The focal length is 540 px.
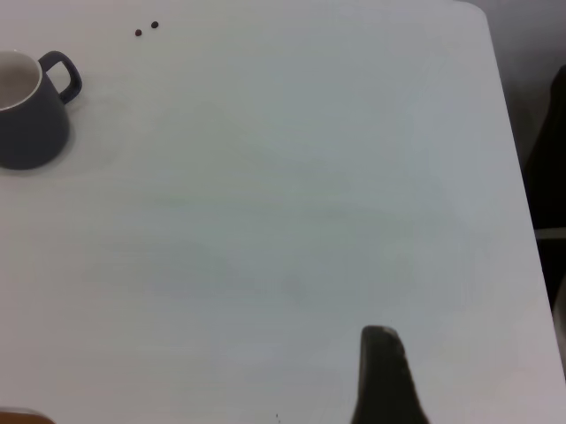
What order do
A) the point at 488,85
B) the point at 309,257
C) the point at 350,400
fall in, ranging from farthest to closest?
the point at 488,85 → the point at 309,257 → the point at 350,400

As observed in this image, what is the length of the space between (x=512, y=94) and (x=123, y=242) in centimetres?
70.5

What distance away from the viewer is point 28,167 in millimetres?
536

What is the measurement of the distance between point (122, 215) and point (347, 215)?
8.57 inches

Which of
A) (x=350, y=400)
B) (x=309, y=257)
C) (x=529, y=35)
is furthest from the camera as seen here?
(x=529, y=35)

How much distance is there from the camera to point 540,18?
2.537 feet

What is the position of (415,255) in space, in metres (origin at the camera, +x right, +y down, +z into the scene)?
(0.130, 0.037, 0.510)

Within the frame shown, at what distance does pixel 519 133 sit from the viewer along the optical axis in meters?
0.953

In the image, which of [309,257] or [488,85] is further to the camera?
[488,85]

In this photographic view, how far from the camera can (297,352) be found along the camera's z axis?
46.0cm

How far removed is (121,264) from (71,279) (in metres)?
0.045

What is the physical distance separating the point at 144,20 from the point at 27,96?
0.223 meters

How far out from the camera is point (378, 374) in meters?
0.102

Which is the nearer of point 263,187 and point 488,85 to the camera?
point 263,187

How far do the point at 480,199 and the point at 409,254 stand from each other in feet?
0.336

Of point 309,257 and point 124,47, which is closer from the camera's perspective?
point 309,257

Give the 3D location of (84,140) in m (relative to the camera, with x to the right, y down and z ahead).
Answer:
(-0.200, -0.079, 0.560)

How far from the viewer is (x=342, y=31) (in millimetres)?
658

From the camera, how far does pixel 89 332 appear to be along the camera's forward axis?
18.15 inches

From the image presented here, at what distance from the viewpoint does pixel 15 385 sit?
0.437 meters

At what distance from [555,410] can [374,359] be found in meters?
0.417

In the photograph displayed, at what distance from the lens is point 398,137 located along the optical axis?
1.900ft

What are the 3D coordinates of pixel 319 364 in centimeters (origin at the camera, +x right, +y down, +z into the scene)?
(3.5, 12.5, 45.6)
